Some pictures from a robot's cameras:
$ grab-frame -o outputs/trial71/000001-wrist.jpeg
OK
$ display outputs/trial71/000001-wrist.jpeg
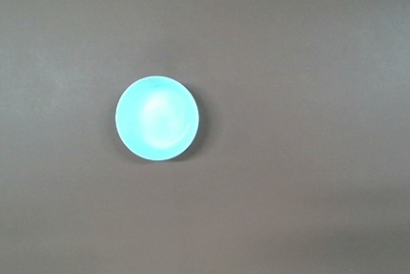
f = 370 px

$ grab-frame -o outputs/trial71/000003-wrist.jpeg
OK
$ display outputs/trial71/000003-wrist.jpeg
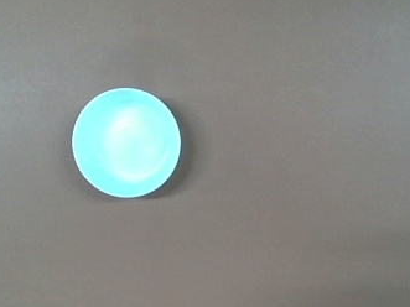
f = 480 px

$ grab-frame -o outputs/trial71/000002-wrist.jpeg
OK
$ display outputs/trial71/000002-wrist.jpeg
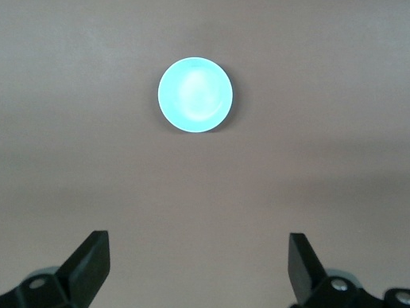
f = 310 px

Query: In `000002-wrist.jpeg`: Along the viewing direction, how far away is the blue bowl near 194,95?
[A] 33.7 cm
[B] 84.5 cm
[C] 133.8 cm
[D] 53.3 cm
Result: D
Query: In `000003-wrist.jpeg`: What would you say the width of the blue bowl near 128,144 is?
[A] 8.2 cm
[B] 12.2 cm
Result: B
